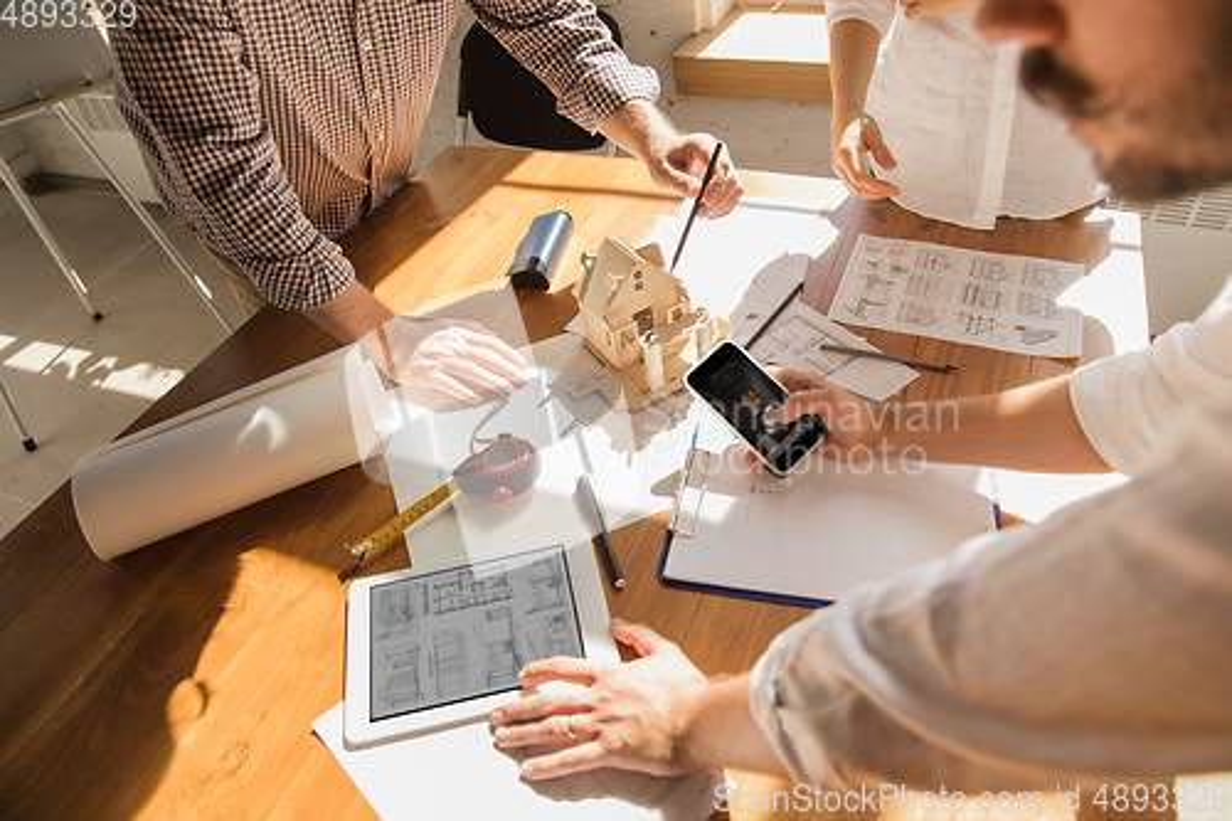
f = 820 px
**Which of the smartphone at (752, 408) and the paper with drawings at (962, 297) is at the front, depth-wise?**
the smartphone

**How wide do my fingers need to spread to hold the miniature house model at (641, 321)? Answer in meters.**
about 0.108m

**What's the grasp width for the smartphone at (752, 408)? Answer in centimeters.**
about 5.6cm

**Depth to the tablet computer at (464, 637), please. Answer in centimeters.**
about 63.1cm

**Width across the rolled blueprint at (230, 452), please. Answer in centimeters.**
about 9.5cm

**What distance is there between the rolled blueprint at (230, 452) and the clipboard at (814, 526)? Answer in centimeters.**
about 49.9cm

